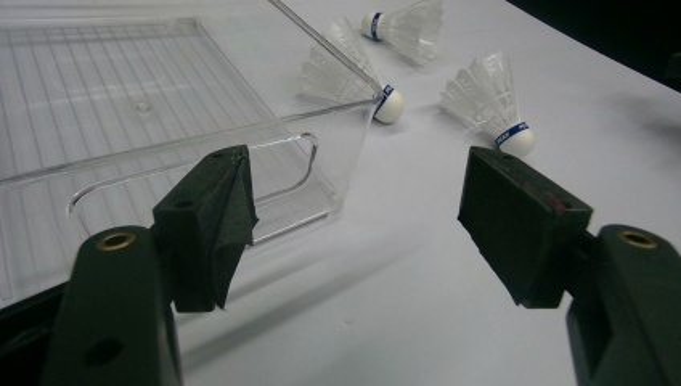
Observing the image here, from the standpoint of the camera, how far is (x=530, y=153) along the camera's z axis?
11.38 inches

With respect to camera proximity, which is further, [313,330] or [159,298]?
[313,330]

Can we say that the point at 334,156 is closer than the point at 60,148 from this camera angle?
Yes

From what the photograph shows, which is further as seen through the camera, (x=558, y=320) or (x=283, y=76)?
(x=283, y=76)

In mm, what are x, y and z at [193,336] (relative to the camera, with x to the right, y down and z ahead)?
(-60, 58, 140)

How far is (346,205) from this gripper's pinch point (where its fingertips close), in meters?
0.10

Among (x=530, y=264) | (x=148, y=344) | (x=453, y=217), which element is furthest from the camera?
(x=453, y=217)

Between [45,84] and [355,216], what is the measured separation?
0.22 meters

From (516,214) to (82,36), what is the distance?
329mm

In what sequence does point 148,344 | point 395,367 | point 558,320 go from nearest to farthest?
point 148,344 → point 395,367 → point 558,320

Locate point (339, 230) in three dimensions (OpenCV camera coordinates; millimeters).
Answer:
(-1, 20, 192)

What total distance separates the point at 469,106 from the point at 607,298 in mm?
238

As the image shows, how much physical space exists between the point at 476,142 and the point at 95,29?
0.32 metres

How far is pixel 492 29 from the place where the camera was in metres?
0.49

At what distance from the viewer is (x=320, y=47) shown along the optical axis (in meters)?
0.17

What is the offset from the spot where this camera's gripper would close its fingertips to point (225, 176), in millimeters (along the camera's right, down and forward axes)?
(-34, 0, -20)

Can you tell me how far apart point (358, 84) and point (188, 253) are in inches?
4.45

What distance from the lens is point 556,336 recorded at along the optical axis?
0.578 ft

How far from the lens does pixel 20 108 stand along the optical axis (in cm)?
20.4

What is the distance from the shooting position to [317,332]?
15.2cm

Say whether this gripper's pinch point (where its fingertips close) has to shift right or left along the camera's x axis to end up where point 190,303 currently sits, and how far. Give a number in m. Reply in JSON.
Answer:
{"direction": "left", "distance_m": 0.039}

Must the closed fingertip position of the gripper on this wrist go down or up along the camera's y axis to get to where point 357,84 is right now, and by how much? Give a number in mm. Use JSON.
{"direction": "up", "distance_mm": 45}

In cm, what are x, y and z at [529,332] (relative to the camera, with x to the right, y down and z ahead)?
(9.5, 7.0, 17.5)

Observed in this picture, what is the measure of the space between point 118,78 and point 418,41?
25.2 cm

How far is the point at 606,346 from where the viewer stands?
0.204 feet

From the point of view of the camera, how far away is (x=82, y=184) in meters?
0.10

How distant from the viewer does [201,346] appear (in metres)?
0.14
